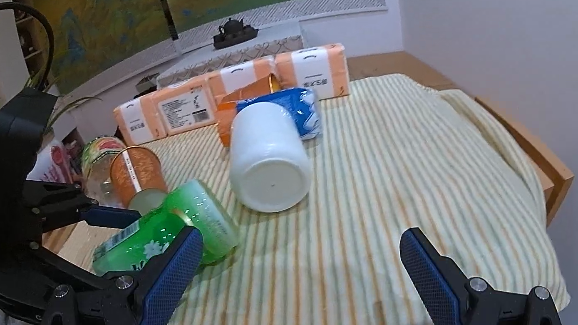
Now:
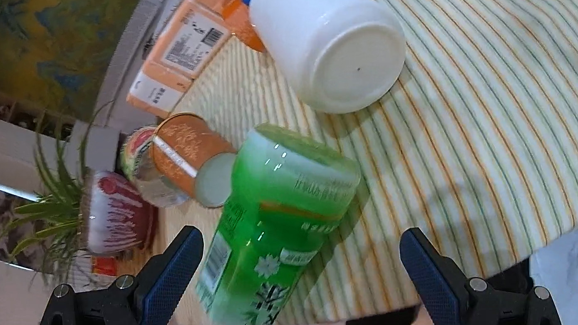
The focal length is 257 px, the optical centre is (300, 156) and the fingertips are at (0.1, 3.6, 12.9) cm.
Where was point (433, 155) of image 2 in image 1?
[293, 257]
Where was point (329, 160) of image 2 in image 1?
[228, 223]
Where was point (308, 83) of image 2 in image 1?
[238, 179]
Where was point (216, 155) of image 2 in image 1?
[158, 189]
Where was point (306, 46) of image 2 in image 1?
[249, 157]
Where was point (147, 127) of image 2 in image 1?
[118, 140]
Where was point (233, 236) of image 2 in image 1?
[145, 222]
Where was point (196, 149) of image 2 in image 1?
[148, 177]
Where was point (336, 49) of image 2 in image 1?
[264, 165]
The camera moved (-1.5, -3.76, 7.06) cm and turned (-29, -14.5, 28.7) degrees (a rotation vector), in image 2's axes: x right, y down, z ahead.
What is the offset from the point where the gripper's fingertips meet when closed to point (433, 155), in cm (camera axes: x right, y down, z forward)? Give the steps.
Same point in image 1: (293, 257)
Lens distortion: too large to triangulate
Depth by eye ≈ 12.6 cm
Right of the camera ≈ 7.2 cm
Down from the camera ≈ -0.1 cm
From the fingertips = (right, down, depth) - fingertips = (7.2, -0.1, 12.6) - (0.1, 3.6, 12.9) = (7.1, -3.7, -0.3) cm
Between the fingers? no
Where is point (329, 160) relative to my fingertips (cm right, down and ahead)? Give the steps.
Same point in image 1: (228, 223)
Lens distortion: too large to triangulate
Depth by eye ≈ 12.6 cm
Right of the camera = (x - centre x) · depth / focal length = (329 - 300) · 12.6 / 257 = 1.4 cm
Down from the camera = (y - centre y) · depth / focal length = (160 - 156) · 12.6 / 257 = 0.2 cm
From the fingertips = (right, down, depth) - fingertips = (1.4, 0.2, 12.6) - (0.1, 3.6, 12.9) = (1.3, -3.4, -0.3) cm
Between the fingers? no
